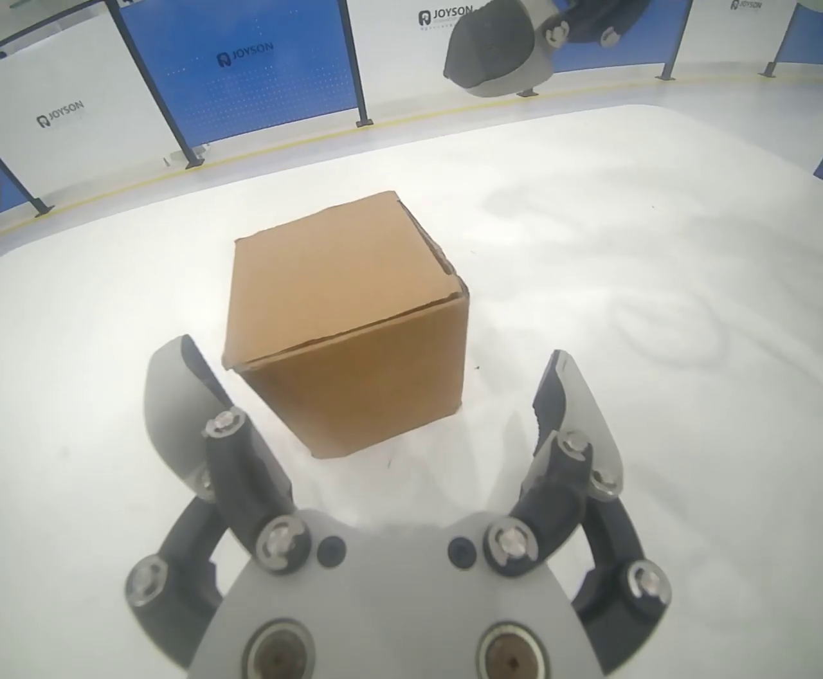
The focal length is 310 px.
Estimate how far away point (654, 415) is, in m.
0.146
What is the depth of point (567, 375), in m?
0.108
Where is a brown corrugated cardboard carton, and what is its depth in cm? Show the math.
Pixel: (350, 310)
Edge pixels: (230, 368), (465, 287)
Size in the image = sqrt((465 - 230)^2 + (368 - 287)^2) = 249 px
Physical size ≈ 7.6 cm
Depth = focal length * physical size / size in the image = 310 * 7.6 / 249 = 9.5 cm
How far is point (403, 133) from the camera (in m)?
2.406
